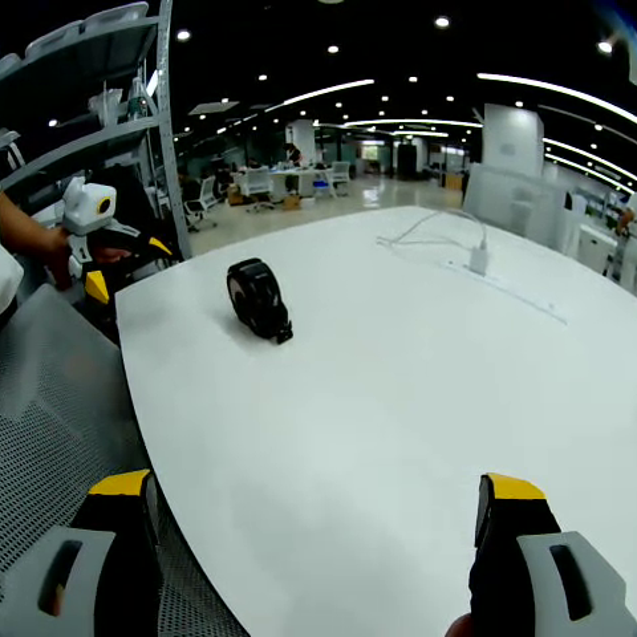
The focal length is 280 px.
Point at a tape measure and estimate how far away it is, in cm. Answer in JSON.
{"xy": [258, 299], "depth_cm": 31.5}
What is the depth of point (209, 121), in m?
4.195
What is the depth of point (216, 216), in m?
3.956
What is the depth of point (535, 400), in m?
0.233
